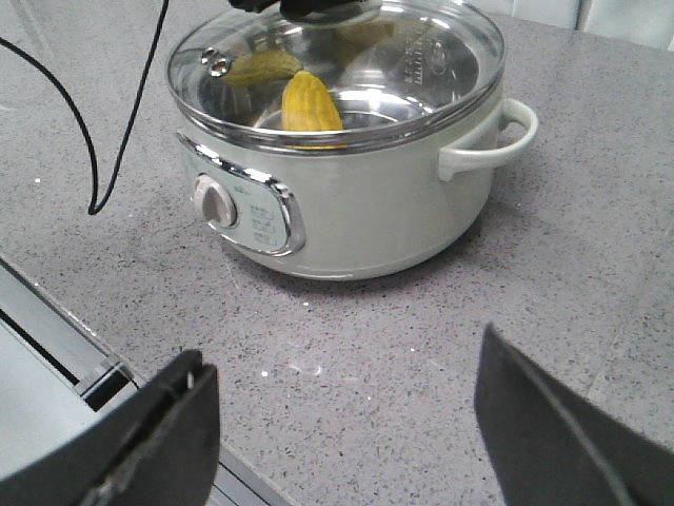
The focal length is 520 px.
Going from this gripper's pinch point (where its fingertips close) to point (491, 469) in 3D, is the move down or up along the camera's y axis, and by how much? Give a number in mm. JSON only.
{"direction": "down", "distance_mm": 100}

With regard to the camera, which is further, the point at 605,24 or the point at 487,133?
the point at 605,24

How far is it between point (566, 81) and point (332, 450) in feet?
1.564

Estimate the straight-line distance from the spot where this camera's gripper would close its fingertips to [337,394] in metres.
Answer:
0.234

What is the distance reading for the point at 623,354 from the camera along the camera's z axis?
0.344m

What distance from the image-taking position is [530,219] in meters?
0.437

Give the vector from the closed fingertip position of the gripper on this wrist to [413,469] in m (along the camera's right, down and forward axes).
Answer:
(0.044, 0.101, 0.188)

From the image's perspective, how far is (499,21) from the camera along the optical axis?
2.270ft

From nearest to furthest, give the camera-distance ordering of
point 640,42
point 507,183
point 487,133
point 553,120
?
point 487,133 → point 507,183 → point 553,120 → point 640,42

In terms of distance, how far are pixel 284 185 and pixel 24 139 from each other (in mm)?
424

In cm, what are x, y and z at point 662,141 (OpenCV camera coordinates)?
(31.1, -9.3, 49.4)

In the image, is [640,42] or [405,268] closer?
[405,268]

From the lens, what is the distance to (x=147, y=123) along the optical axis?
0.589 meters

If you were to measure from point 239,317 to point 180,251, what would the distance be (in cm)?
9.5

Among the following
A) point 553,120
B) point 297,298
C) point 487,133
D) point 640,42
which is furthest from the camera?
point 640,42

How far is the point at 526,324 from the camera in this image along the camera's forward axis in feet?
1.203

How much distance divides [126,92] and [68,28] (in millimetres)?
250

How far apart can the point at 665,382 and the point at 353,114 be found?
1.058 ft

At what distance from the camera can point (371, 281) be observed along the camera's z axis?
1.322 ft

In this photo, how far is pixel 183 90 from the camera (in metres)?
0.371

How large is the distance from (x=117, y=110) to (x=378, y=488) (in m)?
0.515

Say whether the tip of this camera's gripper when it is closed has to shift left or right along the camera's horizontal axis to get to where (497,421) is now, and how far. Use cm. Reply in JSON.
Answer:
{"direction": "right", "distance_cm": 2.9}

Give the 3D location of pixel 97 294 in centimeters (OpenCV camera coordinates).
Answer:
(-18.9, 4.3, 41.8)

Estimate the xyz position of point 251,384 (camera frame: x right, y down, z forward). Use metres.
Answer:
(-0.056, 0.097, 0.351)

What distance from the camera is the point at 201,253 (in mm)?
441

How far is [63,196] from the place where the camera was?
1.672 ft
